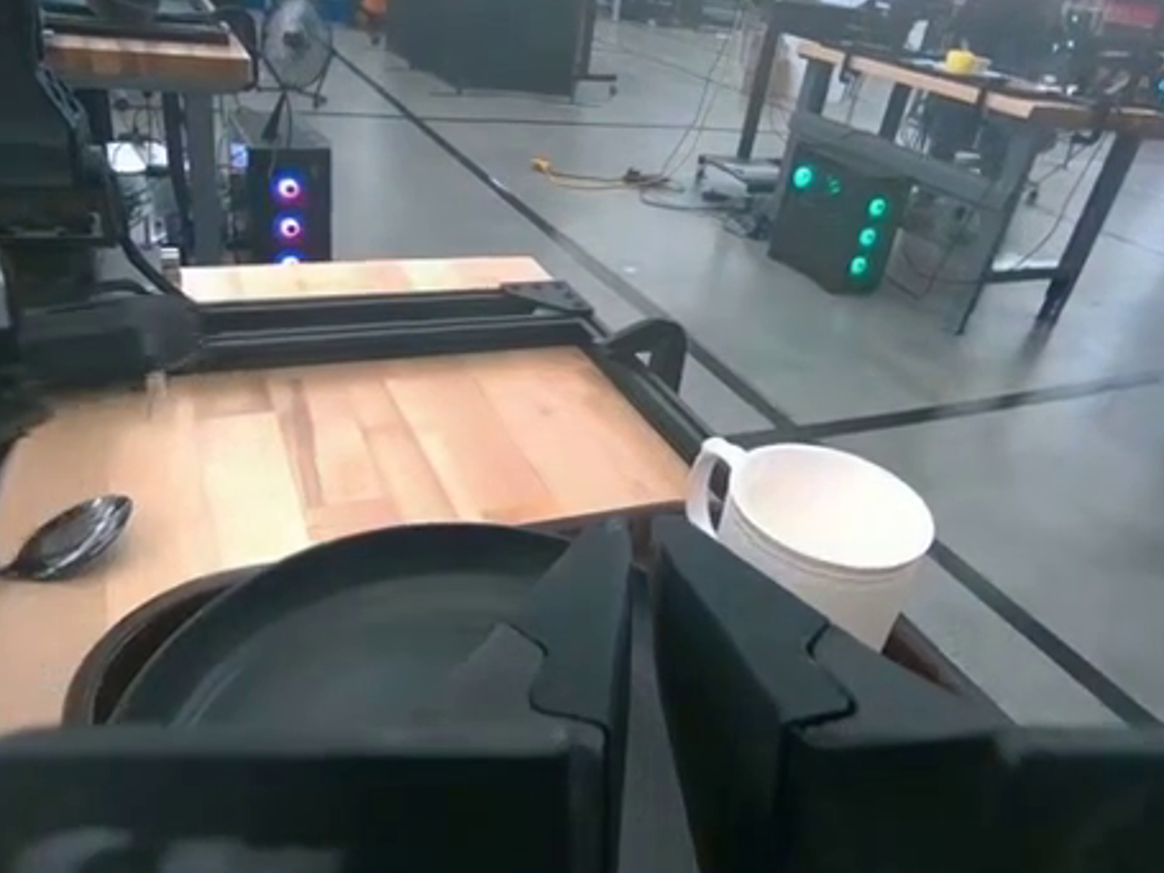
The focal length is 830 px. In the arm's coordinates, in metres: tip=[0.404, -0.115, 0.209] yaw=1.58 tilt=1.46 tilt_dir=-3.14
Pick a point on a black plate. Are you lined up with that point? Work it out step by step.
Black plate: pixel (323, 646)
Spot straight below the gripper: below the image
Gap right in the image: about -0.097 m
Gap up in the image: about 0.185 m
Image right, in the arm's axes = (cos(yaw), sin(yaw)) = (cos(1.58), sin(1.58)) = (-0.009, 1.000)
Image up, in the arm's axes = (-sin(yaw), cos(yaw)) = (-1.000, -0.009)
Move = gap right * image right + gap up * image up = -0.097 * (-0.009, 1.000) + 0.185 * (-1.000, -0.009) = (-0.184, -0.099) m
New position = tip + move = (0.404, -0.115) + (-0.184, -0.099) = (0.220, -0.214) m
Distance to move = sqrt((-0.184)^2 + (-0.099)^2) = 0.209 m
Lined up (within 0.02 m)? 0.209 >= 0.02, so no
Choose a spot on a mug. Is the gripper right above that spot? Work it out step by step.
Mug: pixel (822, 518)
Spot straight below the gripper: below the image
Gap right in the image: about 0.107 m
Gap up in the image: about 0.204 m
Image right, in the arm's axes = (cos(yaw), sin(yaw)) = (cos(1.58), sin(1.58)) = (-0.009, 1.000)
Image up, in the arm's axes = (-sin(yaw), cos(yaw)) = (-1.000, -0.009)
Move = gap right * image right + gap up * image up = 0.107 * (-0.009, 1.000) + 0.204 * (-1.000, -0.009) = (-0.205, 0.105) m
New position = tip + move = (0.404, -0.115) + (-0.205, 0.105) = (0.199, -0.010) m
Distance to move = sqrt((-0.205)^2 + 0.105^2) = 0.230 m
Lined up (within 0.02 m)? 0.230 >= 0.02, so no
